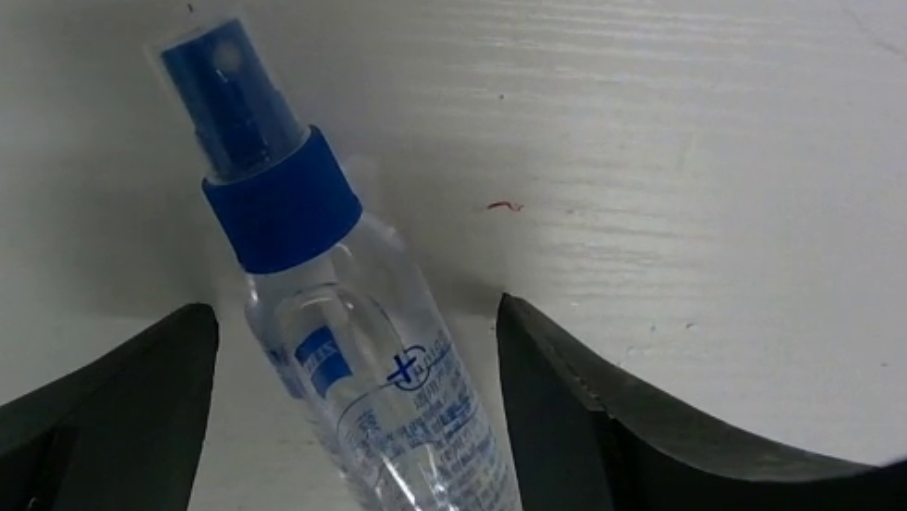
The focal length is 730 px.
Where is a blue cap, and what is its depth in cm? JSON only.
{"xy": [282, 204], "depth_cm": 11.6}
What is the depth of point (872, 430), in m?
0.173
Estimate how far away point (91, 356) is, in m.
0.159
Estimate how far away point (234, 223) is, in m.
0.118
